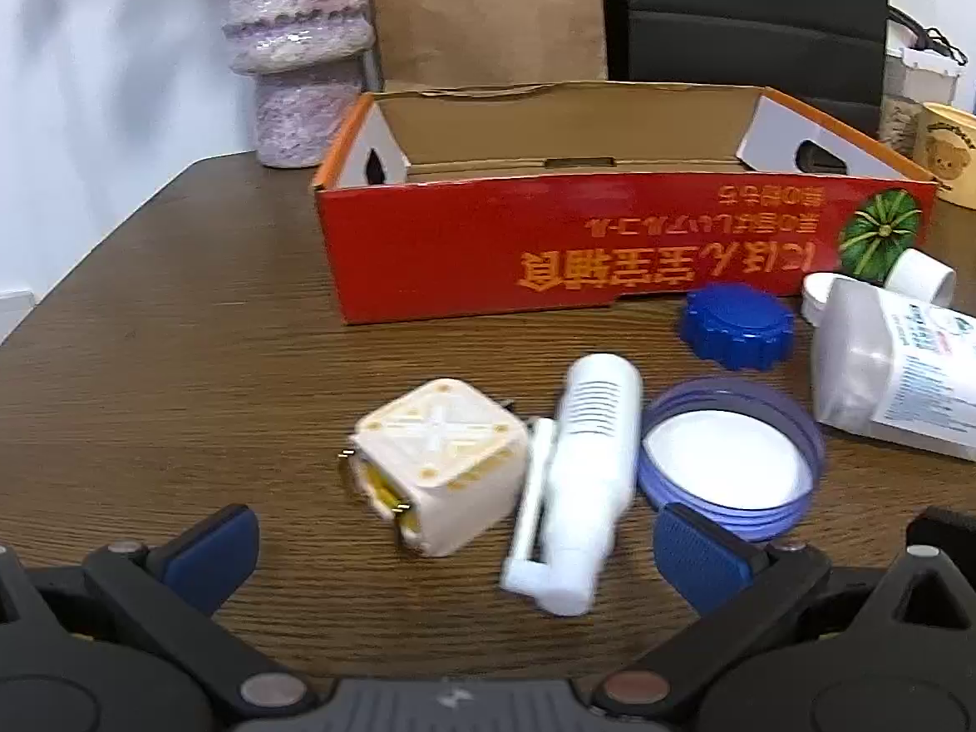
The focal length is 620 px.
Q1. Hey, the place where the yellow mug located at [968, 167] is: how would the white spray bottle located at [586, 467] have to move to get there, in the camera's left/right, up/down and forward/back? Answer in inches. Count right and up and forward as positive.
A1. 16.6, 8.0, 8.5

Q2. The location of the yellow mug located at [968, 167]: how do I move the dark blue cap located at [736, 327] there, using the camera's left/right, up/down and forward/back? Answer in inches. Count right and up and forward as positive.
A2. 13.3, 6.2, 5.7

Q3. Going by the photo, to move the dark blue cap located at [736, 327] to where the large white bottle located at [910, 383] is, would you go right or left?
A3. right

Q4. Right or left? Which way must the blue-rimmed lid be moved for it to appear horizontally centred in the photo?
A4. left

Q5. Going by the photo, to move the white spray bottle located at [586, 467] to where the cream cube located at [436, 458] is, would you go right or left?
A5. left

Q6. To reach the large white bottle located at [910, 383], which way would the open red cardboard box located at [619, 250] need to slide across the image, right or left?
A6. right

